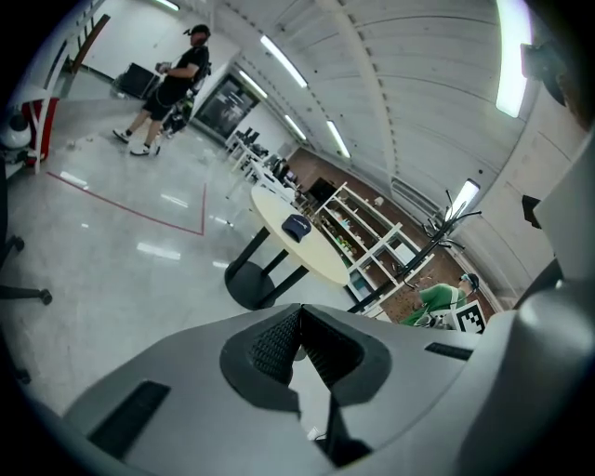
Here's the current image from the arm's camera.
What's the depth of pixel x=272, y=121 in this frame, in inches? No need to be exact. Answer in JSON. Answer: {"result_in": 196}
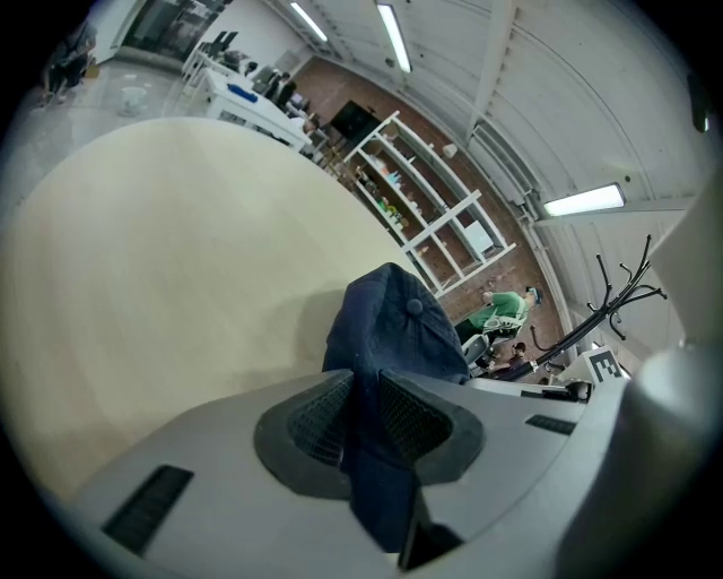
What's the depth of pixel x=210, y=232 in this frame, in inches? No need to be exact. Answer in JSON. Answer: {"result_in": 5}
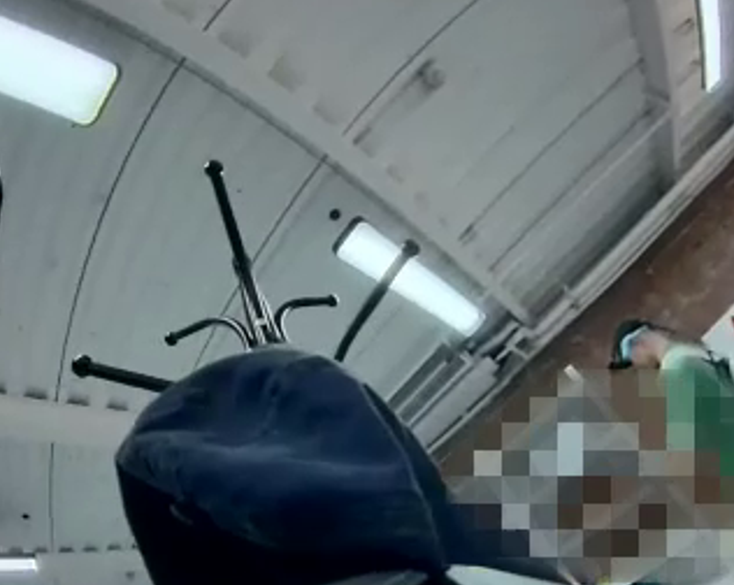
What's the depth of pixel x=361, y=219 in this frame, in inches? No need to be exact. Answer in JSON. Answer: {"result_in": 62}
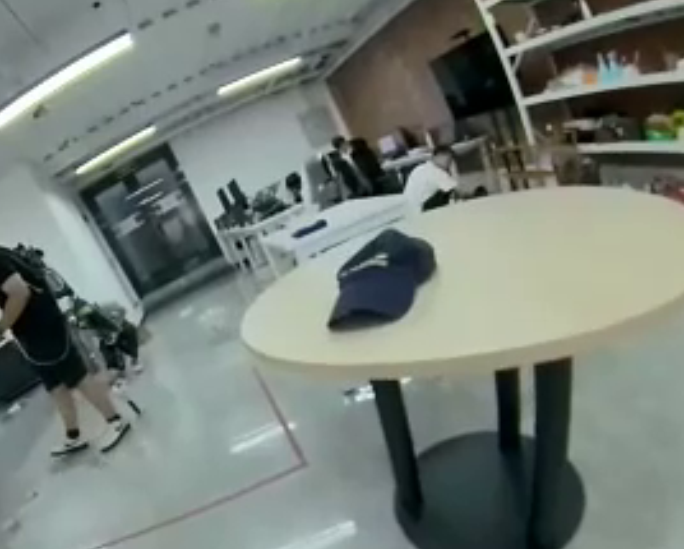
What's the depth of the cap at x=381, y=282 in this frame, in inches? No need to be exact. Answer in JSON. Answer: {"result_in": 26}
